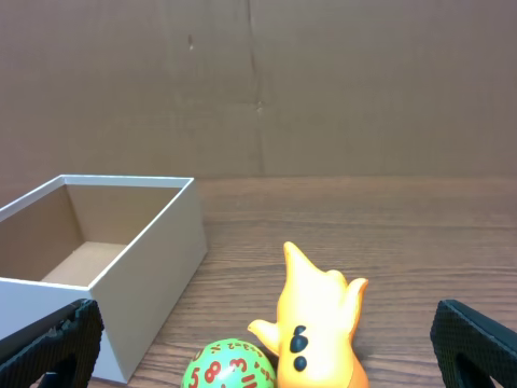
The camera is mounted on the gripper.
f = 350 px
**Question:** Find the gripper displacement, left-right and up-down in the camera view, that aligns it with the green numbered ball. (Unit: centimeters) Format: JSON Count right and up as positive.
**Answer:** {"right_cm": -2.0, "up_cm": -11.9}

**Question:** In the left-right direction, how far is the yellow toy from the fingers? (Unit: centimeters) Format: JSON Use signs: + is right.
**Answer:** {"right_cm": 3.2}

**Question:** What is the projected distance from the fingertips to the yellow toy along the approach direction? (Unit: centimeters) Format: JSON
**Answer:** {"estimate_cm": 10.3}

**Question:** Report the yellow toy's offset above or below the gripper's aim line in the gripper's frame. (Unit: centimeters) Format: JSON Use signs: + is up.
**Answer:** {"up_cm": -11.7}

